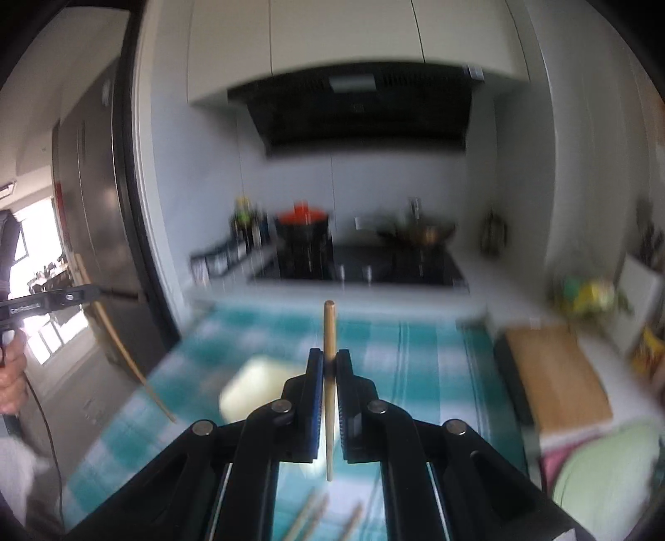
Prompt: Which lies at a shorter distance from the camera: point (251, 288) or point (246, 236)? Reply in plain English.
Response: Of point (246, 236) and point (251, 288), the one nearer the lens is point (251, 288).

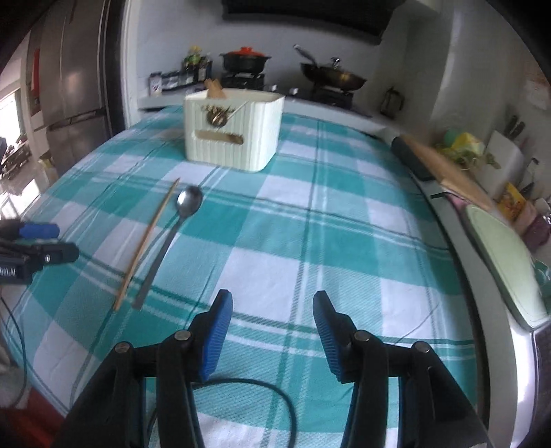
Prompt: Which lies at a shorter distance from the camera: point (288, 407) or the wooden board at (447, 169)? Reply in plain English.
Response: Of the wooden board at (447, 169) and point (288, 407), the one nearer the lens is point (288, 407).

